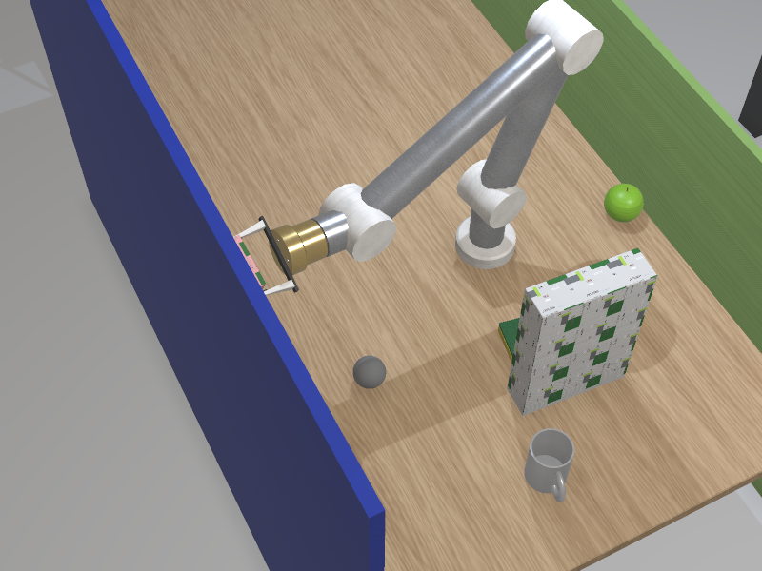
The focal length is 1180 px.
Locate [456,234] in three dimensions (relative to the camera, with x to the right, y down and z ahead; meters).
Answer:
(0.140, -0.094, 2.184)

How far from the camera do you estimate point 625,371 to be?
2030mm

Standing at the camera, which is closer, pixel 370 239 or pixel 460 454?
pixel 370 239

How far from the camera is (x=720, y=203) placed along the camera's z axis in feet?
7.648

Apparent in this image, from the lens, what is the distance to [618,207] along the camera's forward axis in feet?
7.205

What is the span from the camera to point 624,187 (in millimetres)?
2207

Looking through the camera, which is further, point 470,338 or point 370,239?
point 470,338

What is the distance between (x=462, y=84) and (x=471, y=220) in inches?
17.21

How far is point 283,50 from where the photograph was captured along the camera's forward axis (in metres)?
2.507

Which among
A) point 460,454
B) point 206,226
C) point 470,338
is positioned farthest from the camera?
point 470,338

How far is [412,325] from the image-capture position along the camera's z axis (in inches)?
82.90

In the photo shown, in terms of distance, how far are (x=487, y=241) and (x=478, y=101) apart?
0.373 m

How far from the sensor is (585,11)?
252.3 centimetres

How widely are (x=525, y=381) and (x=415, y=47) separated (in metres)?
0.900

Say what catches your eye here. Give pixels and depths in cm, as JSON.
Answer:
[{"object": "mug", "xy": [551, 455], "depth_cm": 195.2}]

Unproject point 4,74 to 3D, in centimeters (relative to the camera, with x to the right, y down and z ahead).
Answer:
(-107.3, -60.1, 337.6)

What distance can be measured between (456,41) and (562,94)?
35.8 cm

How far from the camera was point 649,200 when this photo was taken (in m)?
2.580
